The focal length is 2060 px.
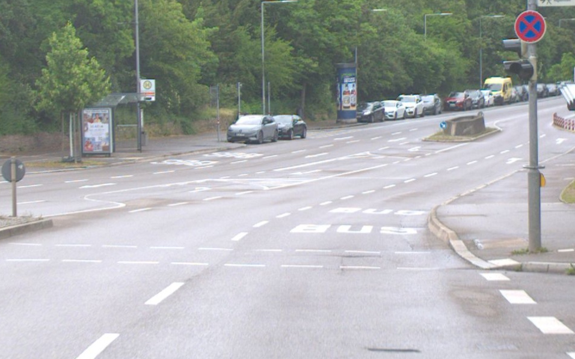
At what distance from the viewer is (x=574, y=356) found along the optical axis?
1441 cm

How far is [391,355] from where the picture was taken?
14716mm

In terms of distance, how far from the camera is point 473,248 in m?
29.2

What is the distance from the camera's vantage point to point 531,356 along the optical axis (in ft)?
47.4

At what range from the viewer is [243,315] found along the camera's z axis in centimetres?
1787

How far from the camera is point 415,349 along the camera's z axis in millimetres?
15088

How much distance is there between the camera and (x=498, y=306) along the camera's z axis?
18740 mm

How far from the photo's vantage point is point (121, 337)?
1569cm
